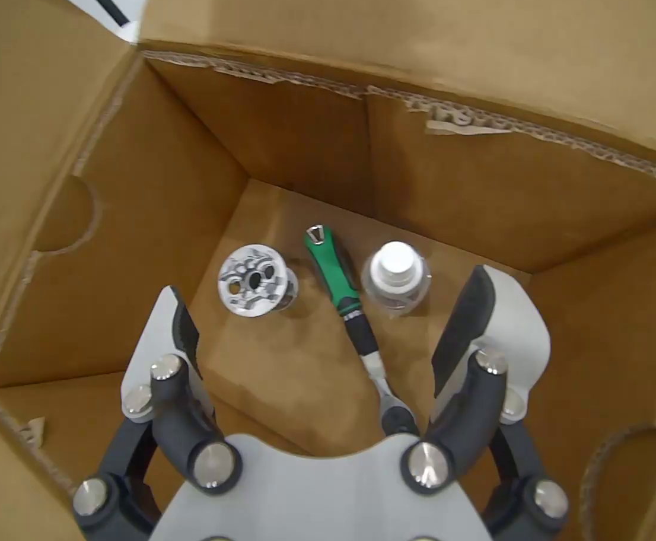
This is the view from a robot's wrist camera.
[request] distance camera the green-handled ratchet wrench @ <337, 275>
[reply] Approx. 10.0 inches.
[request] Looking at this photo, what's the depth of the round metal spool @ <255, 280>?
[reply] Approx. 9.0 inches.
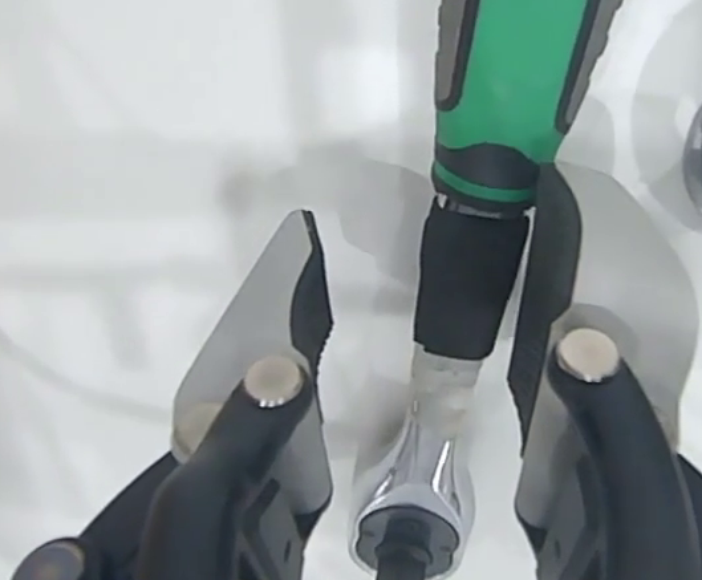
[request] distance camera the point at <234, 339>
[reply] Approx. 4.0 inches.
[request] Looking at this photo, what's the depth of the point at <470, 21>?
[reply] Approx. 4.0 inches.
